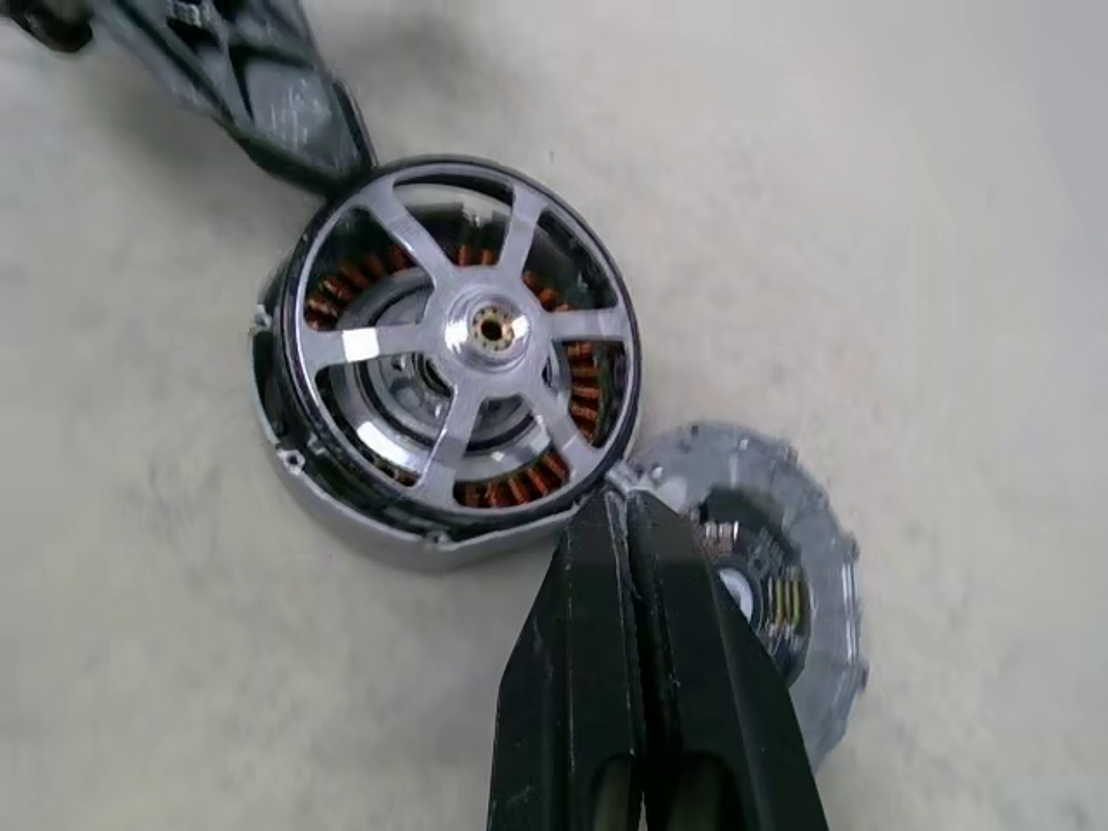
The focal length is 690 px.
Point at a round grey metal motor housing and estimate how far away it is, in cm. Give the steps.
Position in the image: (774, 544)
Endpoints: (695, 424), (858, 692)
Size in the image = √((858 − 695)² + (692 − 424)²) = 314 px
True size ≈ 6.0 cm
Distance from the camera = focal length × true size / size in the image = 690 × 6.0 / 314 = 13.2 cm
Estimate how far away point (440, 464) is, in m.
0.12
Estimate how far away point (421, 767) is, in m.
0.12
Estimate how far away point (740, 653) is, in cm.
6.7
